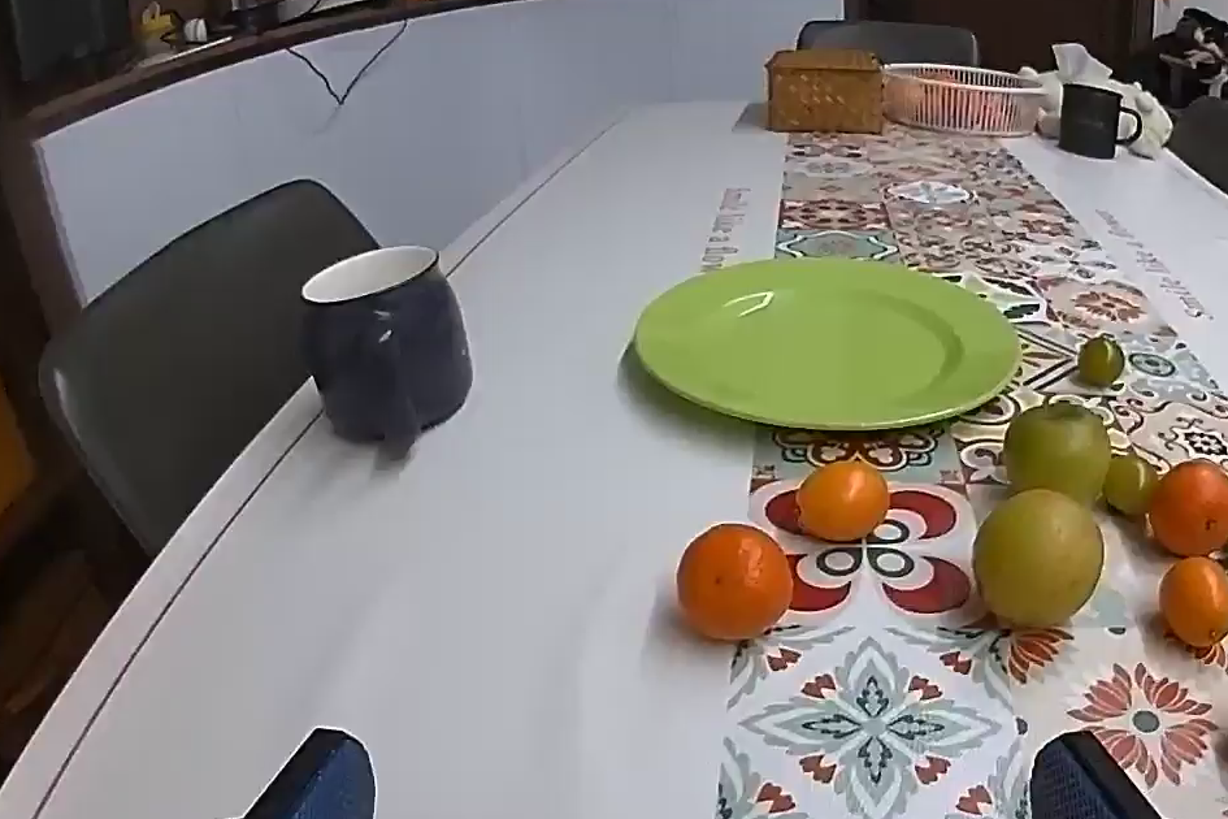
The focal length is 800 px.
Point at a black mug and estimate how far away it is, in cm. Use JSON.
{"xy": [389, 356], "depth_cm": 35.9}
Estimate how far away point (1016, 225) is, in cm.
66.3
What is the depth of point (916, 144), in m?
0.934
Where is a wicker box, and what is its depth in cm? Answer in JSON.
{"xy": [815, 87], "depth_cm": 95.4}
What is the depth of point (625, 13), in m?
1.806
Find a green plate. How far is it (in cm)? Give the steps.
Location: (815, 345)
Opposite edges: (634, 345), (1018, 345)
Apparent size = 1018 - 634 = 384 px
True size ≈ 21.8 cm
Depth = focal length · true size / apparent size = 800 · 21.8 / 384 = 45.4 cm
